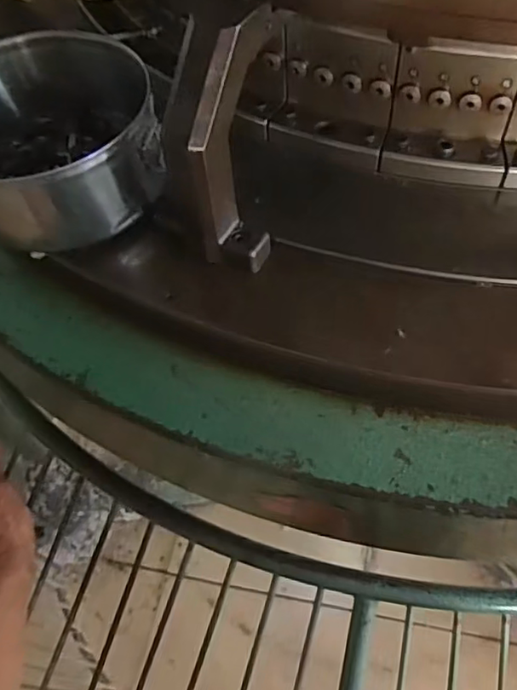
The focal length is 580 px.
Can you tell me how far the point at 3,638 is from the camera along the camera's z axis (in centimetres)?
51.4

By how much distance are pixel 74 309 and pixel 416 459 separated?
0.852ft

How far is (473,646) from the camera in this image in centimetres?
143.3

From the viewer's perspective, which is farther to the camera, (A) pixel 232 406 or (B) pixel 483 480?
(A) pixel 232 406

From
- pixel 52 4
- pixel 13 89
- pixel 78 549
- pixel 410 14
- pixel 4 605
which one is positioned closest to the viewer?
pixel 410 14

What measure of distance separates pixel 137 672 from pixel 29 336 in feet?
4.276

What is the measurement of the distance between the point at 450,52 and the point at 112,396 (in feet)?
1.040

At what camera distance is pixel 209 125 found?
0.318 meters

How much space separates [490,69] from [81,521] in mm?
1514

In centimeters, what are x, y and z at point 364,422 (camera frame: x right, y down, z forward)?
(6.7, 4.6, 35.7)

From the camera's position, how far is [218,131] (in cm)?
32.6

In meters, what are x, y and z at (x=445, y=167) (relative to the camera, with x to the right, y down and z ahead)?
(0.142, -0.135, 0.417)

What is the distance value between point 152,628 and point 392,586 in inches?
47.20

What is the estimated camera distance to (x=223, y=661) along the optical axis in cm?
146.0

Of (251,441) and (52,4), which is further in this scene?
(52,4)

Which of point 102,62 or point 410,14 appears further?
point 102,62

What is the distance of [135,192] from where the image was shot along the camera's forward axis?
397mm

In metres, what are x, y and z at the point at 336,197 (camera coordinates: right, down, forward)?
(0.075, -0.142, 0.539)

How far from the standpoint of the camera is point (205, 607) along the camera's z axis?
5.136 ft

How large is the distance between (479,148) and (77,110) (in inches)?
11.92

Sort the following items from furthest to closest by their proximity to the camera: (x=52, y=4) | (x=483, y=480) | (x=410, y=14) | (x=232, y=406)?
(x=52, y=4) > (x=232, y=406) > (x=483, y=480) > (x=410, y=14)

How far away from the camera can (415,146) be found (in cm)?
41.6

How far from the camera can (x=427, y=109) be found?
40.6cm
